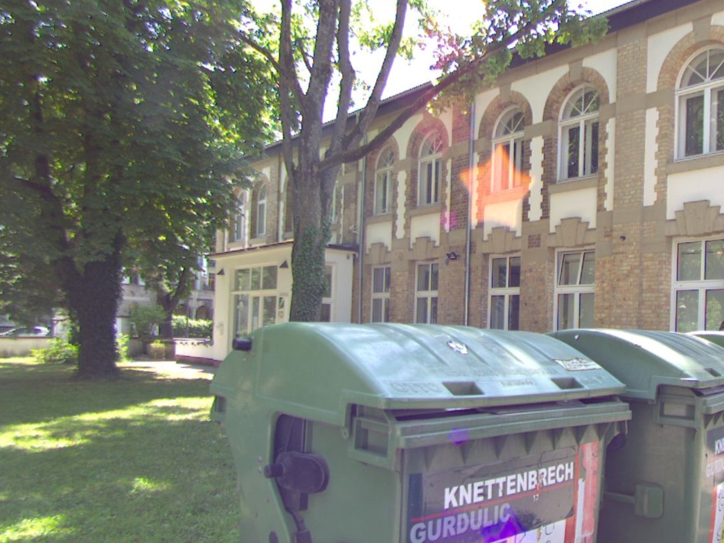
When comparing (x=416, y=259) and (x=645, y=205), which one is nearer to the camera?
(x=645, y=205)

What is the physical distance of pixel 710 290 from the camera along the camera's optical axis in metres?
12.4

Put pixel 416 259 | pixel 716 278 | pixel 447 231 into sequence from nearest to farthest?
1. pixel 716 278
2. pixel 447 231
3. pixel 416 259

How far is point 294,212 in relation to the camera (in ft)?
43.7

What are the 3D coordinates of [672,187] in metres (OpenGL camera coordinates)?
(5.88, 1.55, -12.54)

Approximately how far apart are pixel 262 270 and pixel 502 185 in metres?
11.0

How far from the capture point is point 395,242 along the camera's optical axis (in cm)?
1949

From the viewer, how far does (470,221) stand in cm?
1695

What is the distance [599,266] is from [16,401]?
34.9 ft

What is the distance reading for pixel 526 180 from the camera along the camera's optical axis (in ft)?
51.1

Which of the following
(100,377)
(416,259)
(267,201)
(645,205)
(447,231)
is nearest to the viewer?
(645,205)

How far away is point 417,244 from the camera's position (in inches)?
732

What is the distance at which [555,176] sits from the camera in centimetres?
1514

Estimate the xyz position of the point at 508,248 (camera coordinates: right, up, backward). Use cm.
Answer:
(345, 52, -1587)

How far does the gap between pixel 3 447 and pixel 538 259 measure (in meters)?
11.0

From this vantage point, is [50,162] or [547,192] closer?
[547,192]

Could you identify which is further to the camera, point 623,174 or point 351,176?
point 351,176

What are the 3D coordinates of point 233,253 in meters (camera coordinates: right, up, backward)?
(-4.06, 0.54, -23.01)

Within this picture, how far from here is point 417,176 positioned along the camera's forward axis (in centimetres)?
1934

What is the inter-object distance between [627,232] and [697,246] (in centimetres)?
136

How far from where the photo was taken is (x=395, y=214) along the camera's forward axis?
64.3 ft

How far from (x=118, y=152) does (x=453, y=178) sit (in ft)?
25.2

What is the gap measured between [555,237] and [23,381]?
11610mm
